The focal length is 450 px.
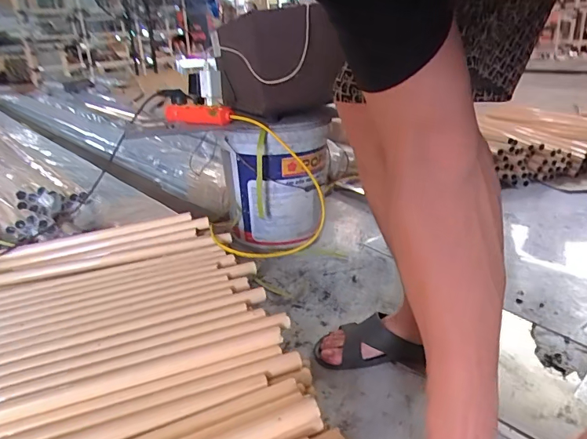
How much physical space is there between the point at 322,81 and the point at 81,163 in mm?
1394

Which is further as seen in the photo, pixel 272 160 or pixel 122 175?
pixel 122 175

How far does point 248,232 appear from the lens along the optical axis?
45.70 inches

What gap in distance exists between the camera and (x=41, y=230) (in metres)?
1.12

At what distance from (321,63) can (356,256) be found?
47.7 cm

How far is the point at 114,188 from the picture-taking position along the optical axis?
128.1 centimetres

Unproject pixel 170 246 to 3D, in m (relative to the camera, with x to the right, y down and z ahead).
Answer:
(-0.274, 0.060, 0.996)

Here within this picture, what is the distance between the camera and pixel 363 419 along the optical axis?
661mm

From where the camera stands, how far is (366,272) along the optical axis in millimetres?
1050

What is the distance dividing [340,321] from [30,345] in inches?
21.17

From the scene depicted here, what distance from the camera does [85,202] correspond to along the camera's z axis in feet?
4.03

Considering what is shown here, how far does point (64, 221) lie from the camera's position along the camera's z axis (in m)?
1.19

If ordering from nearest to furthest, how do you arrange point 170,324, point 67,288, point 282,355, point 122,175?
point 282,355
point 170,324
point 67,288
point 122,175

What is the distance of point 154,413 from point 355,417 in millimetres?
287

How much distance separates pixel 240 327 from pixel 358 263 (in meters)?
0.45

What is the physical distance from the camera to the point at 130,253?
100.2 centimetres

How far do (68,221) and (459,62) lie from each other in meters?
1.14

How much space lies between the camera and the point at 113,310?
0.79 metres

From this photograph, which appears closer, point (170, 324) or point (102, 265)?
point (170, 324)

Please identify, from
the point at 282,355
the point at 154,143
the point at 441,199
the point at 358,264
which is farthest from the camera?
the point at 154,143

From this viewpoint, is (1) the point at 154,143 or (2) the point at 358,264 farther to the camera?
(1) the point at 154,143

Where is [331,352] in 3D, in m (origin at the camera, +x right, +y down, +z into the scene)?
(0.065, 0.228, 0.766)

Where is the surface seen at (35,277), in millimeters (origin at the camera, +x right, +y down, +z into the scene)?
(-528, 120, 915)
